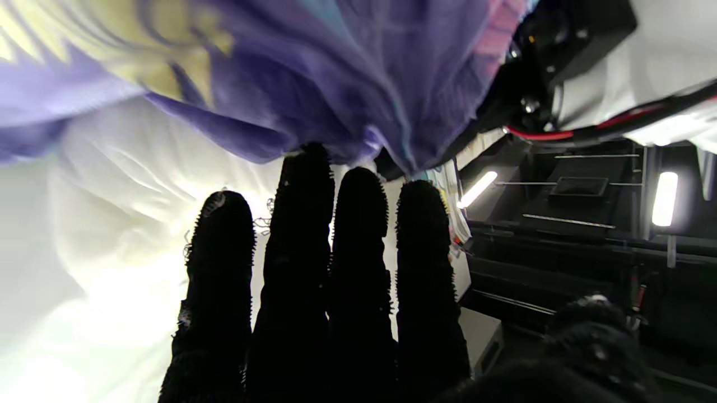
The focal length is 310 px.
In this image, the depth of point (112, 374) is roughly 55.8 cm.
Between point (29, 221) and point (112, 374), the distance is 30.7 cm.
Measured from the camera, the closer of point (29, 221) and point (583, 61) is point (583, 61).
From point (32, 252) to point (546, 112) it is 68.7 cm.
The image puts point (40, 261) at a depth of 47.0 cm.
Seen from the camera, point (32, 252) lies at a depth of 46.5 cm.
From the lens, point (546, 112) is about 18.5 cm away.
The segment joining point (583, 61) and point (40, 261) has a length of 69.9 cm.
